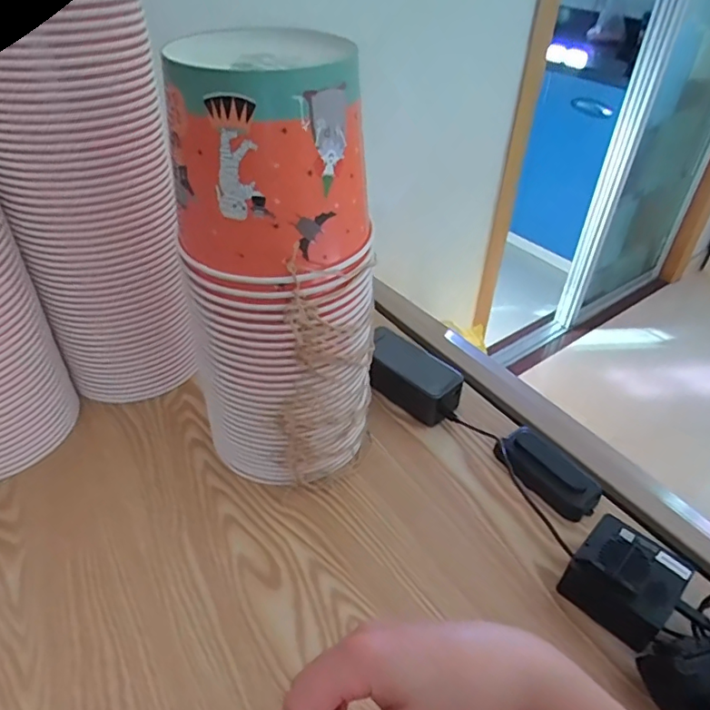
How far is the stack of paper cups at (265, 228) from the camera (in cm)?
47.3
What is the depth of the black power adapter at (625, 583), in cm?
45.6
